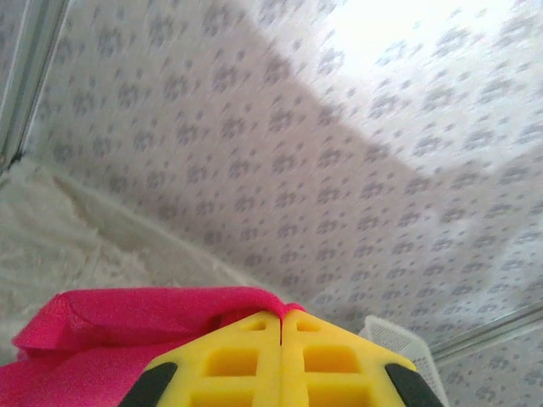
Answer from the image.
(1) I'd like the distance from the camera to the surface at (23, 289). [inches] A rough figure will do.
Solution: 20 inches
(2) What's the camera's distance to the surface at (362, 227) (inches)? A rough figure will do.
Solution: 28 inches
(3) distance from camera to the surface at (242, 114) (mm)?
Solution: 575 millimetres
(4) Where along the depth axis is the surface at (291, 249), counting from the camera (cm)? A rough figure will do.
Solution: 78 centimetres
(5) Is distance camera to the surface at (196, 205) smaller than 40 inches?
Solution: yes
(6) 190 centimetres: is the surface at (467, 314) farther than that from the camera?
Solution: no
